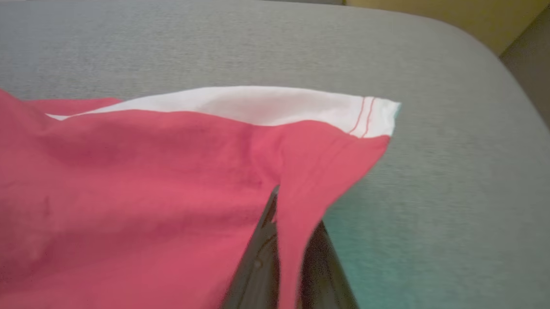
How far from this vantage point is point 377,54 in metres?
0.233

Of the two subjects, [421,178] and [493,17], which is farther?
[493,17]

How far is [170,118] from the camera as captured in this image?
0.133m

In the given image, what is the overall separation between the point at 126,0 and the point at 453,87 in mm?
338

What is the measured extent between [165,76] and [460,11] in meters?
0.438

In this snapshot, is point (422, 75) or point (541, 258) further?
point (422, 75)

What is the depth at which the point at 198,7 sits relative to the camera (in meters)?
0.260

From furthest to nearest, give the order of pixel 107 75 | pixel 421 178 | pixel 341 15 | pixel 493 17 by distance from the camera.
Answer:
pixel 493 17
pixel 341 15
pixel 107 75
pixel 421 178

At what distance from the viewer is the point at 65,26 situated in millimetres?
226

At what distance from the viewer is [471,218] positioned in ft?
0.488

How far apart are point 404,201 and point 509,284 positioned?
0.080 metres

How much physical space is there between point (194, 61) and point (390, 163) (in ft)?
0.566

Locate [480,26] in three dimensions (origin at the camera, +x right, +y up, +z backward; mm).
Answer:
(337, 212, -376)

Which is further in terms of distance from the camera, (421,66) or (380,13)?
(380,13)

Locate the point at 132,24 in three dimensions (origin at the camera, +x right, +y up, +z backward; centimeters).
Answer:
(-13.1, 11.9, -23.0)

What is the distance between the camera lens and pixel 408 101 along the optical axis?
0.200 metres

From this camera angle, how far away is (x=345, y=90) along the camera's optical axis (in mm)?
200

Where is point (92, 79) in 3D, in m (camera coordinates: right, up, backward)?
(-0.136, 0.056, -0.186)

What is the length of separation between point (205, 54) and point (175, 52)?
25 mm

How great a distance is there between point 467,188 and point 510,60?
0.452m

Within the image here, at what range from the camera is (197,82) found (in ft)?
0.623

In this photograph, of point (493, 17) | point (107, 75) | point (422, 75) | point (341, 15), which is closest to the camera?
point (107, 75)

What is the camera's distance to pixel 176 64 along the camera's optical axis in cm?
20.0
